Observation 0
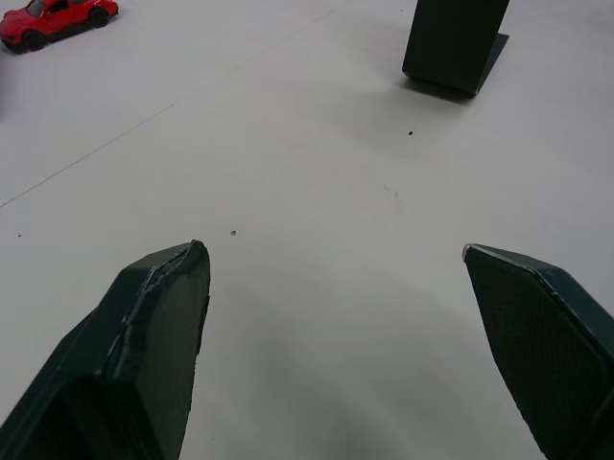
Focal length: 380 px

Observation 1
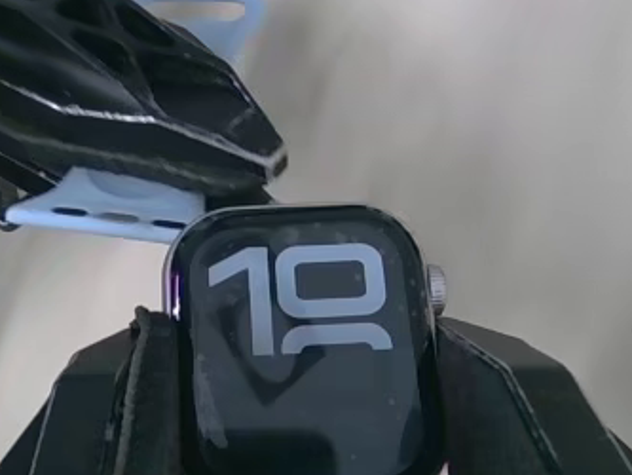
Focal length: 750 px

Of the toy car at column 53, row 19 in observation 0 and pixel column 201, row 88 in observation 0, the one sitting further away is the toy car at column 53, row 19 in observation 0.
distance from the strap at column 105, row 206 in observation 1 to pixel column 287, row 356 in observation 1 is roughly 4.0 centimeters
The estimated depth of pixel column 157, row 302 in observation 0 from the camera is 6.4 centimeters.
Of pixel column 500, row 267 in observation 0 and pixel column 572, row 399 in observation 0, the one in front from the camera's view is pixel column 572, row 399 in observation 0.
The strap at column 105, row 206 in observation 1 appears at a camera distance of 11.2 centimeters.
